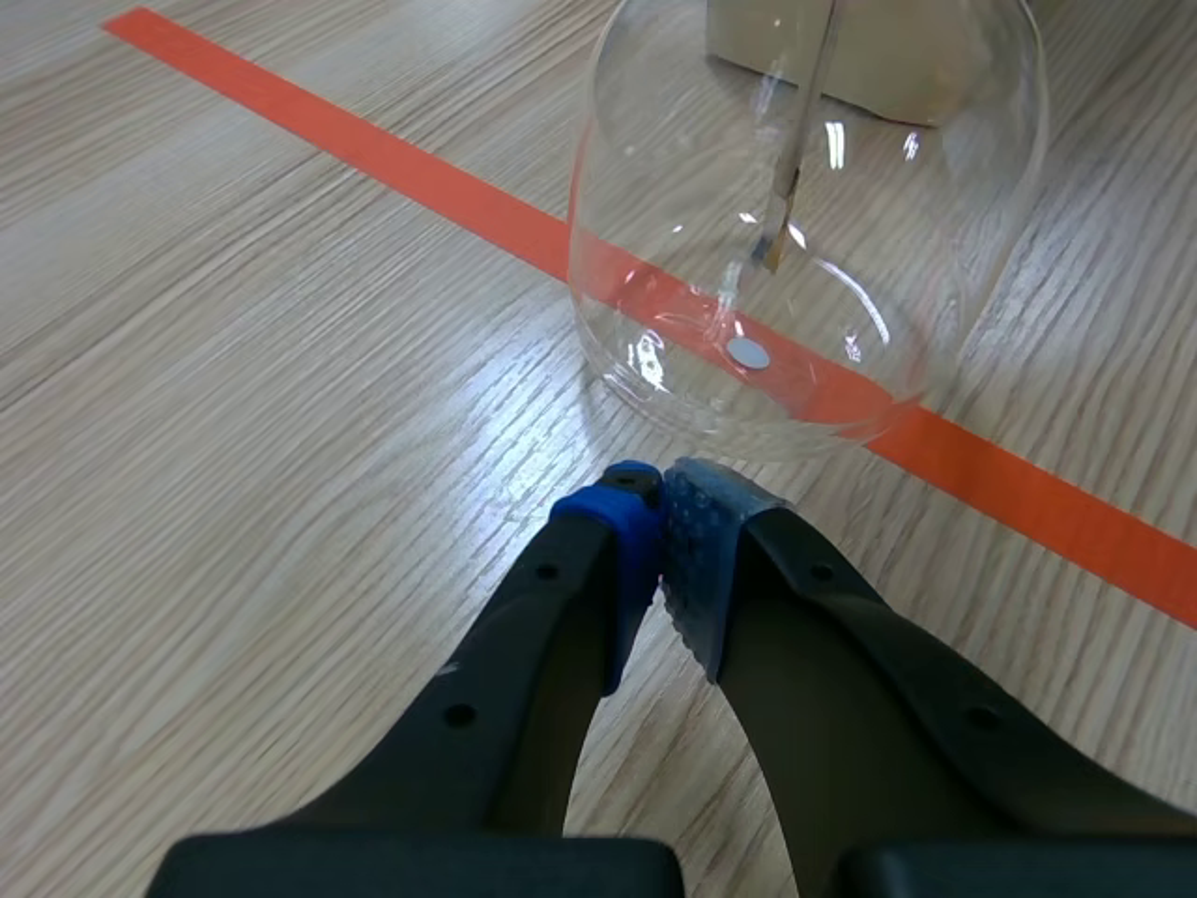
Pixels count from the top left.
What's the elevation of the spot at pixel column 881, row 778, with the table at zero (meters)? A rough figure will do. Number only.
0.06
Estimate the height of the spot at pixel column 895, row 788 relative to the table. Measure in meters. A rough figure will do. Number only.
0.06
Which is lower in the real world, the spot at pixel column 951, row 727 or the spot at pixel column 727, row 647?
spot at pixel column 727, row 647
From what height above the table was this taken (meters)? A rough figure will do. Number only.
0.15
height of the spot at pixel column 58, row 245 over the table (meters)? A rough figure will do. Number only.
0.00
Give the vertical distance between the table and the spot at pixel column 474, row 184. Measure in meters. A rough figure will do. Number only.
0.00
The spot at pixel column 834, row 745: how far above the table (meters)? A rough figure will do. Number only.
0.05
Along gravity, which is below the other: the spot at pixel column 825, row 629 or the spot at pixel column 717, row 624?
spot at pixel column 717, row 624
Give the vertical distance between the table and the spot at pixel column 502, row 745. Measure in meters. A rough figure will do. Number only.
0.07
